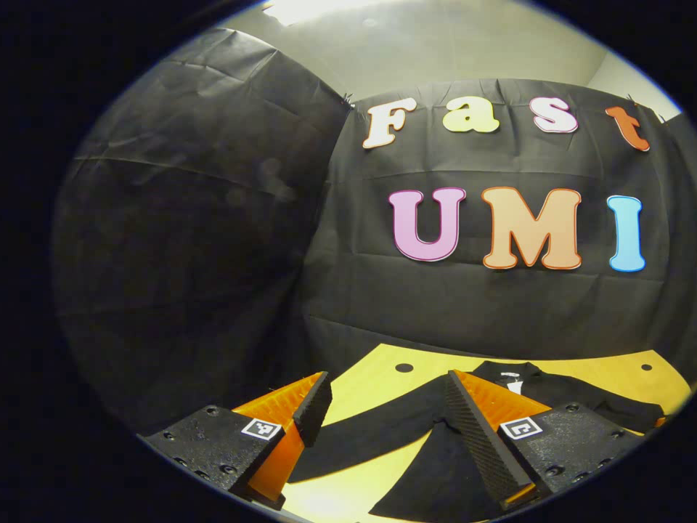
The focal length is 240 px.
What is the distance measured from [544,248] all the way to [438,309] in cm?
43.4

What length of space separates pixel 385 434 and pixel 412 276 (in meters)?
0.612

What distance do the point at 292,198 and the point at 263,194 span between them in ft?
0.542

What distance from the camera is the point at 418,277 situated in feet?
2.597

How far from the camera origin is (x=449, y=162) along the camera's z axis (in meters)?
0.719

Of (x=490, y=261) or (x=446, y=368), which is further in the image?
(x=490, y=261)

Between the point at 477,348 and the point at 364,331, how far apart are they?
453 mm

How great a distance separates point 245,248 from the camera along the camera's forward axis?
69.8cm

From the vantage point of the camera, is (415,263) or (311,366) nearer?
(415,263)

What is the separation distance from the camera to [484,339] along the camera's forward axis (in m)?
0.641

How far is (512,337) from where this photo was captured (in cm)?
58.1

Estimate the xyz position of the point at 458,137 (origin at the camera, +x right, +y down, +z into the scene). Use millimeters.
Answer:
(395, -549, 691)

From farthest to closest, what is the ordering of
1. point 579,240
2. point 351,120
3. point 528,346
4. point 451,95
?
point 351,120 → point 451,95 → point 528,346 → point 579,240

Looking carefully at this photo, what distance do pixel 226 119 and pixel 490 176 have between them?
0.888m

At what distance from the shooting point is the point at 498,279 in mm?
618

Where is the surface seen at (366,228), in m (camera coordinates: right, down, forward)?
(0.072, -0.156, 0.949)

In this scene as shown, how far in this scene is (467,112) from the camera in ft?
2.144

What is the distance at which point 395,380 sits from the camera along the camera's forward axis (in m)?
0.493

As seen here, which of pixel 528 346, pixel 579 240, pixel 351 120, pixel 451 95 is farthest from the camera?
pixel 351 120

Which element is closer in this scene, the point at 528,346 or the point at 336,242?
the point at 528,346

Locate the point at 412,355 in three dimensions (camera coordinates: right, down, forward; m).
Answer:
(0.184, 0.325, 0.623)

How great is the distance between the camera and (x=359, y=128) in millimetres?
999

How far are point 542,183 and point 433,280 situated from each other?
55.1 centimetres
